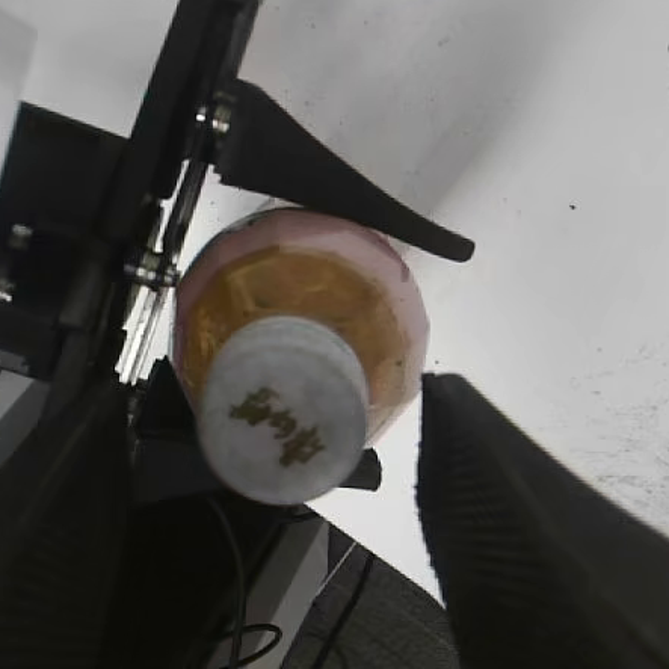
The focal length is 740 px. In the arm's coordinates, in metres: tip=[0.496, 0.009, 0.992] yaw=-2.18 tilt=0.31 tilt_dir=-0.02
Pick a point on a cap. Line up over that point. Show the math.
Cap: at (283, 411)
Where the gripper would land: (275, 434)
Offset right in the picture: about 0.002 m
Offset up in the picture: about 0.005 m
Picture right, in the arm's axes = (cos(yaw), sin(yaw)) = (cos(-2.18), sin(-2.18)) = (-0.572, -0.820)
Picture up, in the arm's axes = (-sin(yaw), cos(yaw)) = (0.820, -0.572)
Move = offset right * picture right + offset up * picture up = 0.002 * (-0.572, -0.820) + 0.005 * (0.820, -0.572) = (0.003, -0.004) m
Goal = tip + move = (0.496, 0.009) + (0.003, -0.004) = (0.499, 0.005) m
Distance to move = sqrt(0.003^2 + (-0.004)^2) = 0.005 m
Already lined up (within 0.02 m)? 0.005 < 0.02, so yes
